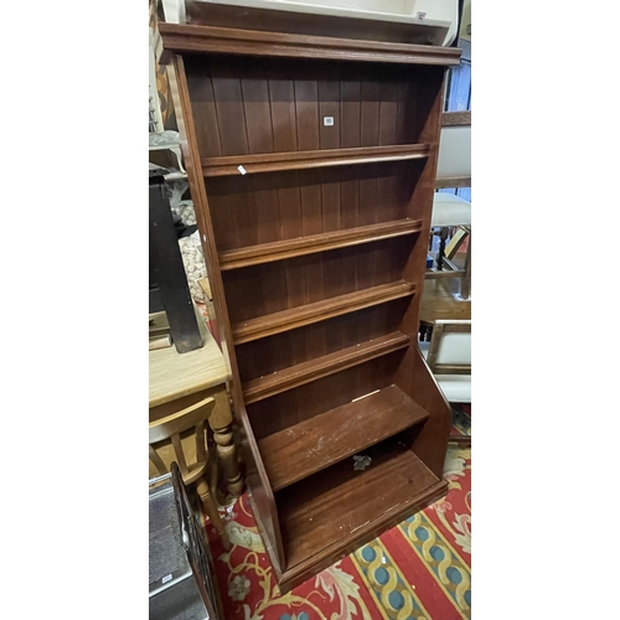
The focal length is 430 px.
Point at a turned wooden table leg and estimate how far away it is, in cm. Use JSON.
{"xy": [226, 444], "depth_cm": 210.7}
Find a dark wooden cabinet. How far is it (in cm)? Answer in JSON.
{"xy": [318, 272], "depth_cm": 190.8}
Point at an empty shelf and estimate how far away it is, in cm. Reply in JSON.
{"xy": [313, 159], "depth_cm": 160.2}
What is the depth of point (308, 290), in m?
1.92
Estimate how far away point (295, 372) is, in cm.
198.1
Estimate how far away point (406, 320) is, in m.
2.18
